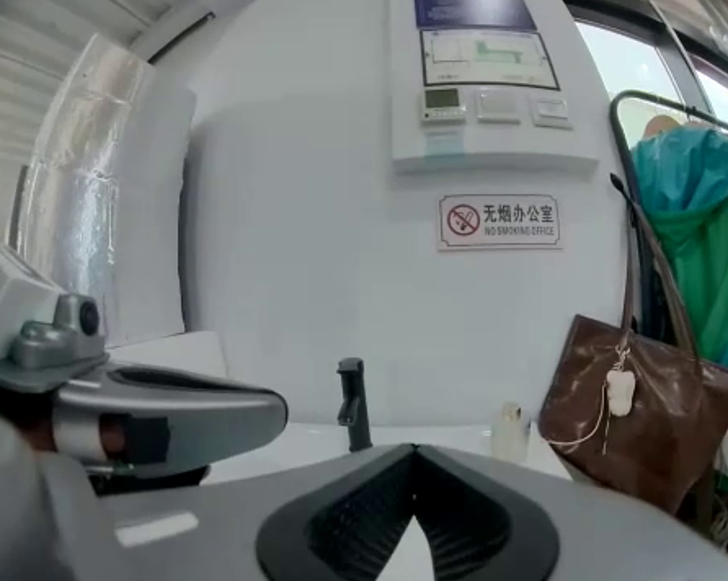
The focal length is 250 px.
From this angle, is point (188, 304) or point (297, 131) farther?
point (188, 304)

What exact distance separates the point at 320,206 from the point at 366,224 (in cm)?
11.3

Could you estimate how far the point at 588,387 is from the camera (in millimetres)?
297

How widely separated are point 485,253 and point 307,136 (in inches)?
19.07

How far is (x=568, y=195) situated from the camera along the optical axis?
385 millimetres

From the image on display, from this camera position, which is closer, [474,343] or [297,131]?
[474,343]

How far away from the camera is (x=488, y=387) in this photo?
42.0 cm

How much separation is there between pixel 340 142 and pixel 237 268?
374 millimetres

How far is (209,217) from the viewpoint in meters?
0.63

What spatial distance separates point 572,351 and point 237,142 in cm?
93.8

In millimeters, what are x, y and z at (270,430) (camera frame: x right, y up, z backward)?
(-48, -66, -108)

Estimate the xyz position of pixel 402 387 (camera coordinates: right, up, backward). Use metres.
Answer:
(0.074, -0.198, -0.472)

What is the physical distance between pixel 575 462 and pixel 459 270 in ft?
1.39

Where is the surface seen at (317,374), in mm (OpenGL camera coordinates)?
(-107, -182, -527)

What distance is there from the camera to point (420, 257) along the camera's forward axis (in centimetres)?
47.5

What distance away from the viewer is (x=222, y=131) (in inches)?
25.25

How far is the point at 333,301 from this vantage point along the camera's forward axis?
0.52 meters

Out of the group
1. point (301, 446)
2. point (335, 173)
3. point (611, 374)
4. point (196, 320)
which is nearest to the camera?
point (611, 374)

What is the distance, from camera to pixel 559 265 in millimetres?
390

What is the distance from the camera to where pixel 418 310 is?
1.546 ft

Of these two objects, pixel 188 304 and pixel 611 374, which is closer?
pixel 611 374

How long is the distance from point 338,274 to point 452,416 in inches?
14.95

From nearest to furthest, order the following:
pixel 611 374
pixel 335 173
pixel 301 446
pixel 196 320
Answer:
1. pixel 611 374
2. pixel 301 446
3. pixel 335 173
4. pixel 196 320
